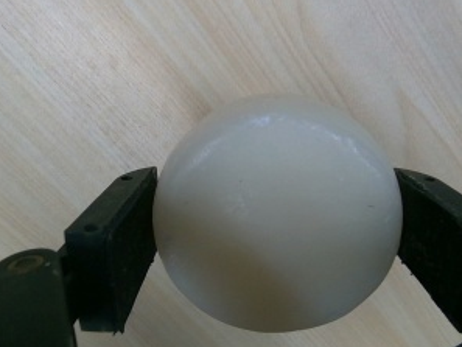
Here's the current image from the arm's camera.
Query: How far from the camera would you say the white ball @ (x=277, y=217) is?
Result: 78 millimetres
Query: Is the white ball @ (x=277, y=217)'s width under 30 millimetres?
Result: No
